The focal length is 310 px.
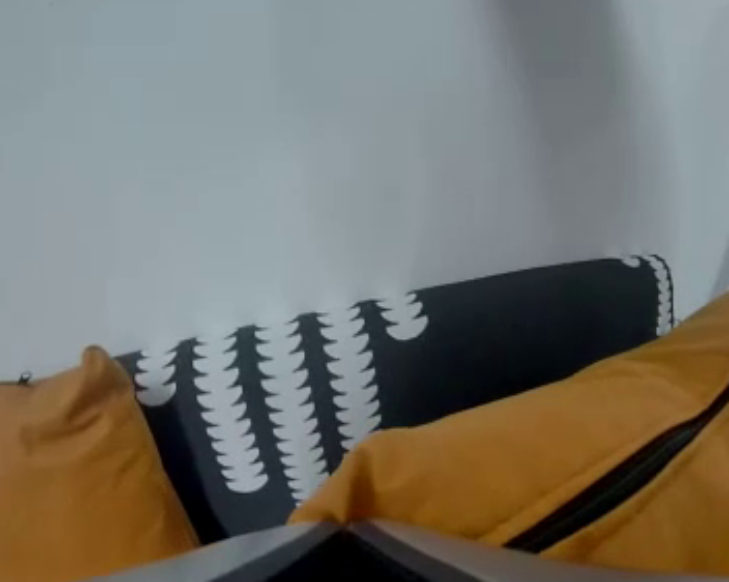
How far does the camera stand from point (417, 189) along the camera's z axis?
1.059 feet

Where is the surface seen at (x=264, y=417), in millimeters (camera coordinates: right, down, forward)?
(-100, 125, 283)

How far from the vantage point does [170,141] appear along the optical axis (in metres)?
0.24

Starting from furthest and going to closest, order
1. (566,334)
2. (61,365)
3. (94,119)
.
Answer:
(566,334) > (61,365) > (94,119)

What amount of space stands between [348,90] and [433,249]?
0.18 meters

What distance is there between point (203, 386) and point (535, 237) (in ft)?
1.38

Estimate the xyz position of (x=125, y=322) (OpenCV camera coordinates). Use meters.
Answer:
(-0.253, 0.022, 0.277)

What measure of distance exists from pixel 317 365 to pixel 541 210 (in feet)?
1.06

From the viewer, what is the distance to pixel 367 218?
32.0cm

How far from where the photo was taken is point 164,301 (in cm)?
28.5

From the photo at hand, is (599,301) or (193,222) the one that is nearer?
(193,222)

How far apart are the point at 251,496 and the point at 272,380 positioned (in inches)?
5.89

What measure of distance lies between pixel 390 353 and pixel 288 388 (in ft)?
0.36

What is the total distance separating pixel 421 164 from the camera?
314 mm

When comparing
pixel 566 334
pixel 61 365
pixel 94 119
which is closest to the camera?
pixel 94 119

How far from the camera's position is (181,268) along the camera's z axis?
0.28 metres

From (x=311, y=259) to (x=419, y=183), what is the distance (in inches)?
5.22

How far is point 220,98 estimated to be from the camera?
0.794 feet

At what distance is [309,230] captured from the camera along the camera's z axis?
307 millimetres

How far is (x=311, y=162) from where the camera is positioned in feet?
0.94

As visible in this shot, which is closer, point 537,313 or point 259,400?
point 259,400

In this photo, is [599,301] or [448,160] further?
[599,301]

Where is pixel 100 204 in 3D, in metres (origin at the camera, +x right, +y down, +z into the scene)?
(-0.238, -0.095, 0.236)
